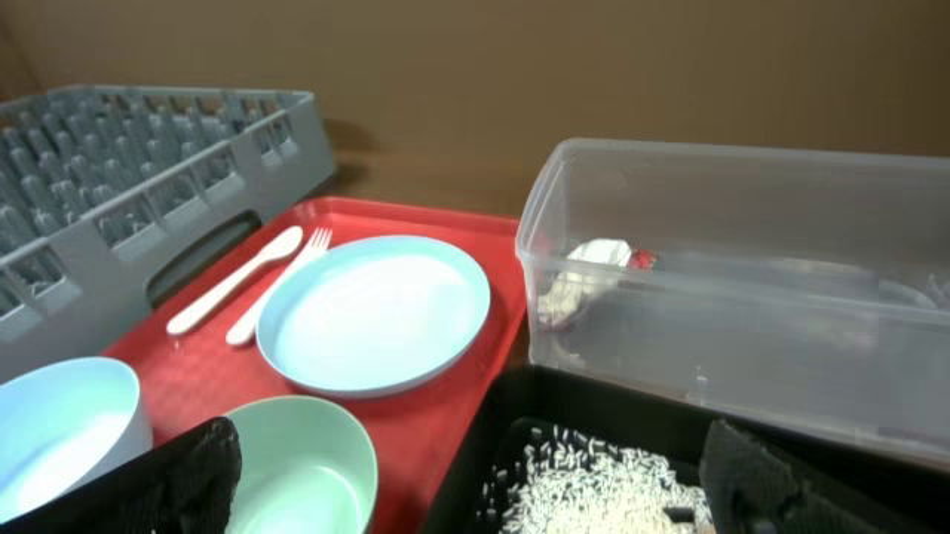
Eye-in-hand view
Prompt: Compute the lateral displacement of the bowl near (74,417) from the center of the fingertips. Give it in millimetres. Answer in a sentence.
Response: With respect to the gripper tips, the lateral displacement of the bowl near (74,417) is 264 millimetres to the left.

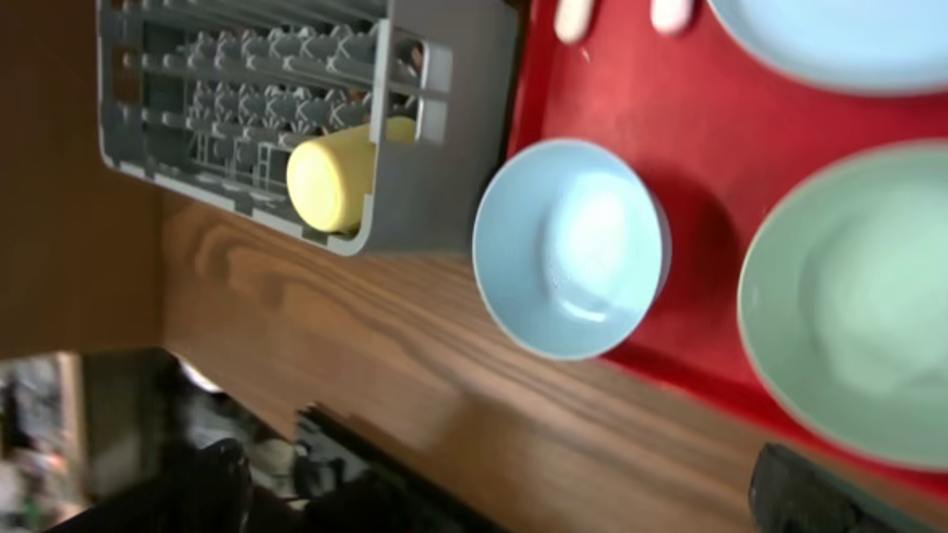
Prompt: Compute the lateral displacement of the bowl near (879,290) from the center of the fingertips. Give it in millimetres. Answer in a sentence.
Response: With respect to the gripper tips, the lateral displacement of the bowl near (879,290) is 171 millimetres to the right.

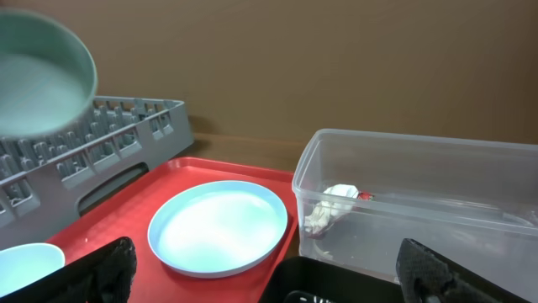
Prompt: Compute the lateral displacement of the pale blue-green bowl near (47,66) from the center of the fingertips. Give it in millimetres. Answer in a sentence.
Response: With respect to the gripper tips, the lateral displacement of the pale blue-green bowl near (47,66) is 250 millimetres to the left.

